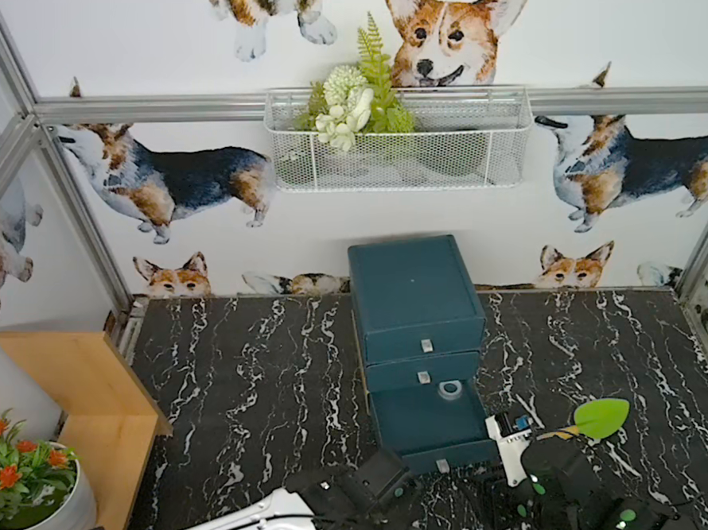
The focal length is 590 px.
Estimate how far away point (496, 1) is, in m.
0.855
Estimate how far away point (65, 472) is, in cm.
77.6
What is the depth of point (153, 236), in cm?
115.3
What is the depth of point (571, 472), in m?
0.616
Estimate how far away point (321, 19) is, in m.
0.867
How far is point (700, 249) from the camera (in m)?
1.185
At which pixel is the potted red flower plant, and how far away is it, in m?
(38, 495), 0.761 m
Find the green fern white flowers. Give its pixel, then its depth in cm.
(349, 102), 80.7 cm
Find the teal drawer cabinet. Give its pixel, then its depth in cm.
(418, 317), 89.3 cm
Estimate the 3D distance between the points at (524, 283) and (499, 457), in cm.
61.1
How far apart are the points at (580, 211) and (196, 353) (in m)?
0.790
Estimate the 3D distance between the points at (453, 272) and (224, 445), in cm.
48.8
